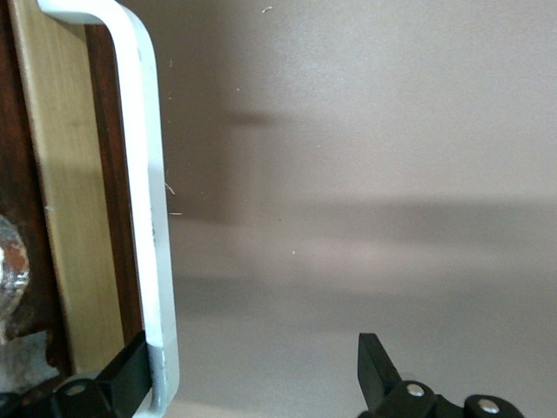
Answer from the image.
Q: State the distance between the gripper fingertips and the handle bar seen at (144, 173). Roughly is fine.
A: 0.10m
